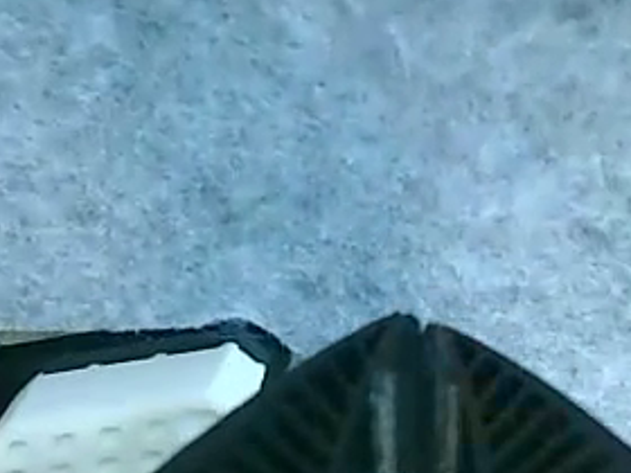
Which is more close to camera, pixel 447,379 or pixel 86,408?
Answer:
That would be pixel 447,379.
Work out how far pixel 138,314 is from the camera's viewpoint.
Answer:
21.7 cm.
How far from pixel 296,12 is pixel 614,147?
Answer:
Best guess: 6.0 cm.
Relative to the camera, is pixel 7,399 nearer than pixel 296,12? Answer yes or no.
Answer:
no
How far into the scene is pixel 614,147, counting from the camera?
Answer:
Roughly 17.3 cm.
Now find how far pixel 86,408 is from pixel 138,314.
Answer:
Close to 2.0 cm.
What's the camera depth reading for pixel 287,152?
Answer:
Depth: 18.9 cm.
